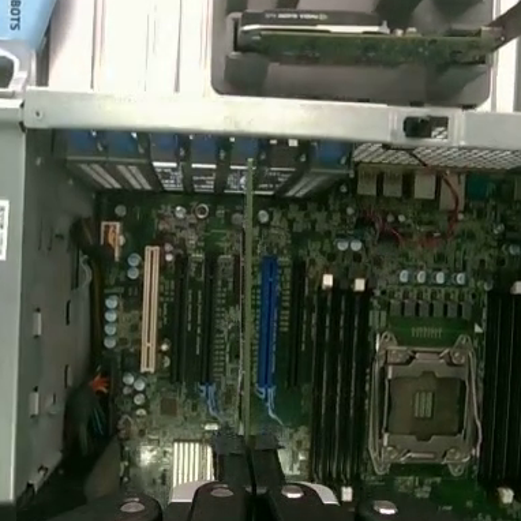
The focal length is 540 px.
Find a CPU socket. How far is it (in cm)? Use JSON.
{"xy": [424, 386], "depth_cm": 38.2}
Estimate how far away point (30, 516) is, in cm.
24.0
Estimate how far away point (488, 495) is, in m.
0.385
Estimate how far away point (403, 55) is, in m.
0.344
